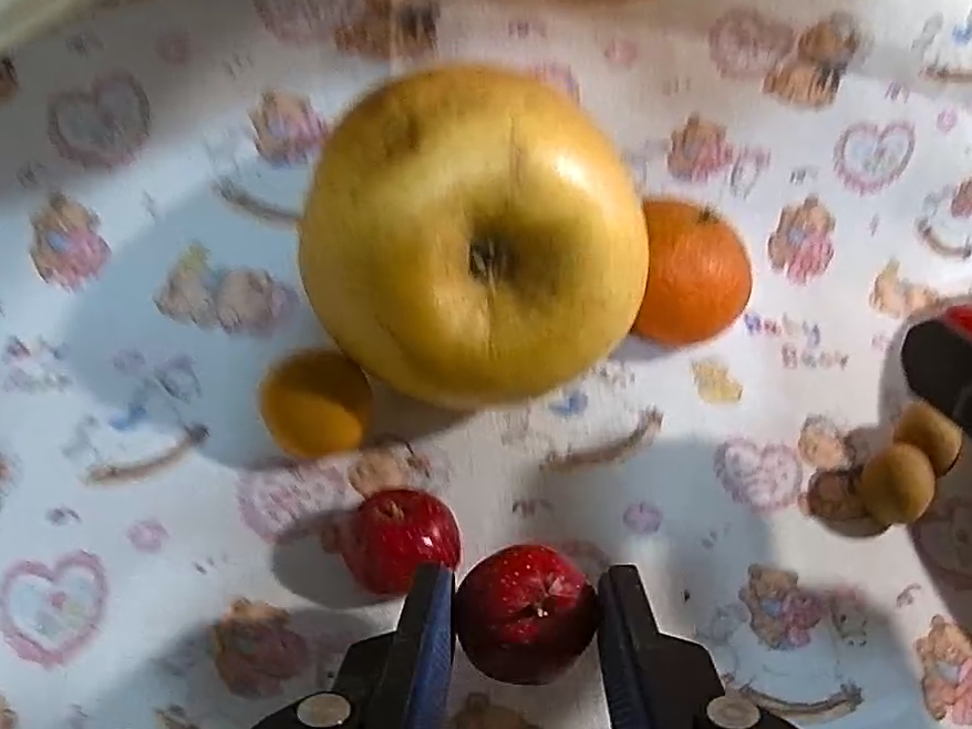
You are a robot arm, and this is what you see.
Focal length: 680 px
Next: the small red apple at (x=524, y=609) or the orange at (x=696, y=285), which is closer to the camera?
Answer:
The small red apple
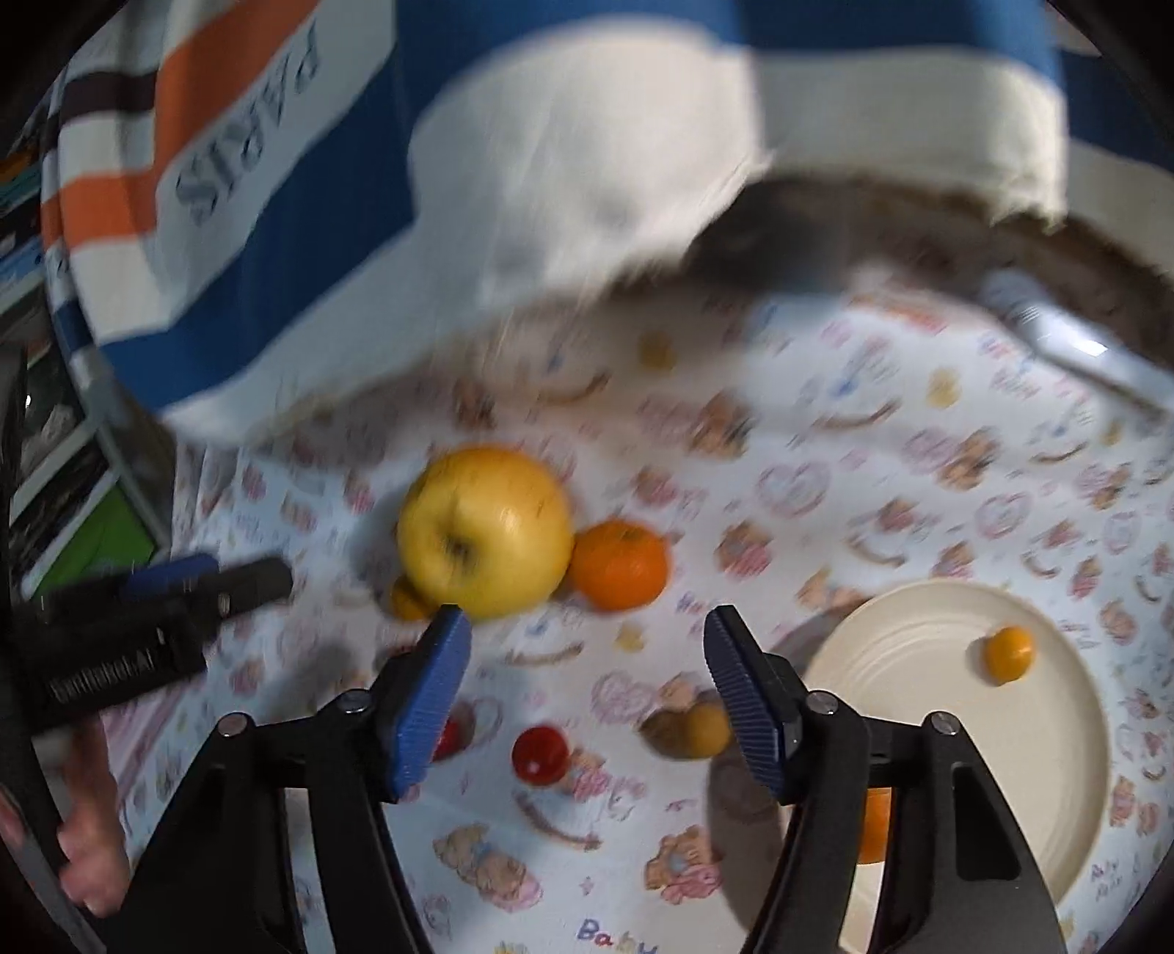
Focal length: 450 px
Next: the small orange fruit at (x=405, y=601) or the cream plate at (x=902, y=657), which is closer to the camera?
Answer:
The cream plate
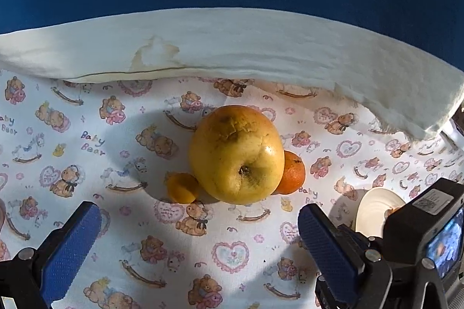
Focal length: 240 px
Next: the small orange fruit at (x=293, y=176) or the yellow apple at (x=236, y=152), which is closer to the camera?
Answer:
The yellow apple
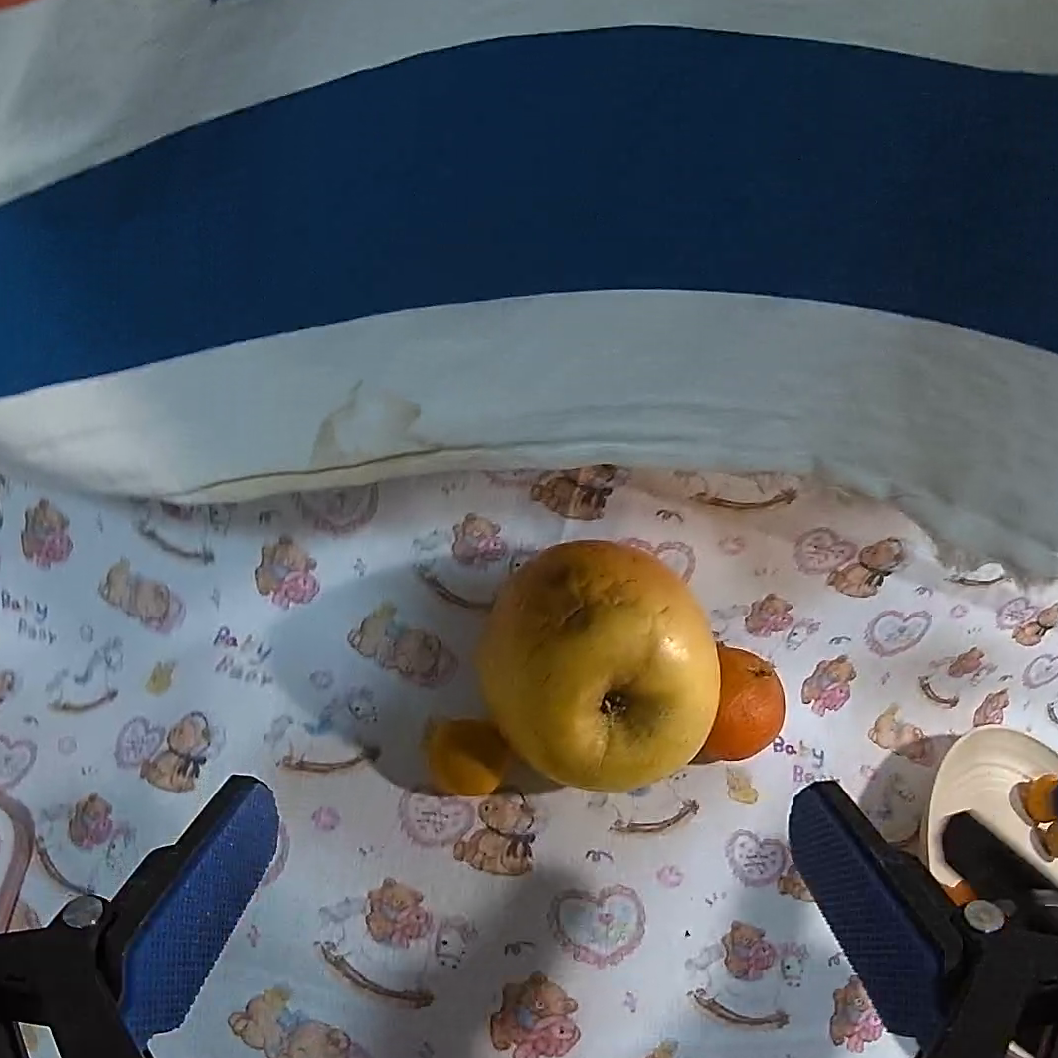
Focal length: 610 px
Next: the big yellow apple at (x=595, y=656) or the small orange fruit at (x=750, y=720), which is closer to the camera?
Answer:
The big yellow apple
